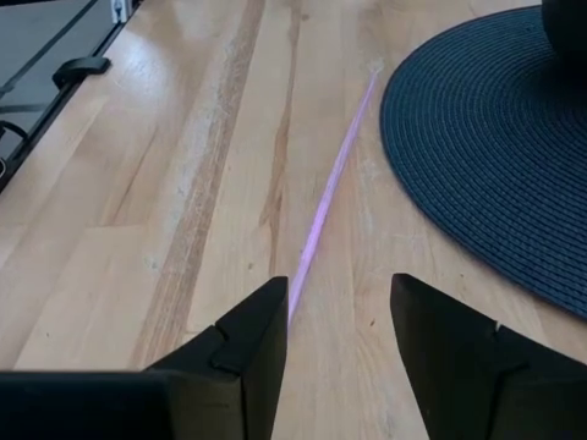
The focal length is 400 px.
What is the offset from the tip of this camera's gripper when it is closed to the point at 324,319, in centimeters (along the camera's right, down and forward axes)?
(0.5, 3.6, 10.6)

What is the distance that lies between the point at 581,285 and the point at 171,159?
28.8 centimetres

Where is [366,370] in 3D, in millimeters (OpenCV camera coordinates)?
(36, 75, 195)

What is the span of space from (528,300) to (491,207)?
2.50 inches

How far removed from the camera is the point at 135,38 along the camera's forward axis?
0.477 meters

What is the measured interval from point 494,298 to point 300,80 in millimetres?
259

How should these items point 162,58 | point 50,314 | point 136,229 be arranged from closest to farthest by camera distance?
point 50,314 < point 136,229 < point 162,58

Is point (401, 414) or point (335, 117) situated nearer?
point (401, 414)

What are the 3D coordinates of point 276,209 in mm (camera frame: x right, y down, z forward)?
(-11, -7, 272)

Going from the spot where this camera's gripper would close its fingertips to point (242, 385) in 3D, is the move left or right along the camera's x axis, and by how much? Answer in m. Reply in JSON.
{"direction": "left", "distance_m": 0.019}

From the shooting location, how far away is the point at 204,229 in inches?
10.56

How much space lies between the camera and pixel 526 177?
257 millimetres

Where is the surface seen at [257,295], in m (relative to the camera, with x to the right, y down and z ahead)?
(-0.008, 0.017, 0.089)

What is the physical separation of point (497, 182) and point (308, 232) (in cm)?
12.8

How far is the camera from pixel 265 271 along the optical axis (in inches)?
9.43

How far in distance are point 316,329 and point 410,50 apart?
0.297 m

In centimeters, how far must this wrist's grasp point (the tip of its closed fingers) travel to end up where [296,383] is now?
10.7

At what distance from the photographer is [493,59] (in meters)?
0.350

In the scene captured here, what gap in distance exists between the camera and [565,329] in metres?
0.195

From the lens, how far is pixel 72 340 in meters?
0.226

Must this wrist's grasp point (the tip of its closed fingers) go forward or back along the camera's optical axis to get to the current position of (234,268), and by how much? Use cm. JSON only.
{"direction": "forward", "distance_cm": 13.5}

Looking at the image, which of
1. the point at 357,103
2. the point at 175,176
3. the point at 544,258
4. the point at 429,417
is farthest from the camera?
the point at 357,103

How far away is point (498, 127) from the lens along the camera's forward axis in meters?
0.291

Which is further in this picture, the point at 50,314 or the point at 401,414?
the point at 50,314

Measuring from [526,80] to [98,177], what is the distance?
0.360 m

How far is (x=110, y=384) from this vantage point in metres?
0.035

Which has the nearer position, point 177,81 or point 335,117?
point 335,117
